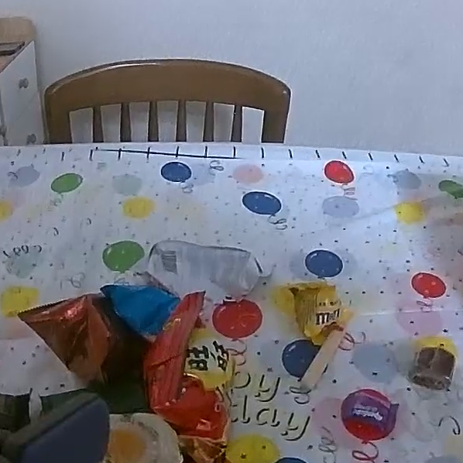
If this photo were rotated 180 degrees, would the yellow candy bag near (319, 307) end up left of centre? yes
If someone who confuses left with right were asked to point at the object on the right here, which would they point at, the brown packet near (72, 334) or the silver pouch? the brown packet
If a ripple spread out evenly in all directions from the camera, which object would it pass first, the silver pouch or the round jelly cup? the round jelly cup
Would moving the purple round sweet leftward in the camera view bring it horizontally closer to the brown packet near (72, 334)? yes
To line the purple round sweet up horizontally with the round jelly cup in the image, which way should it slide, left or right? left
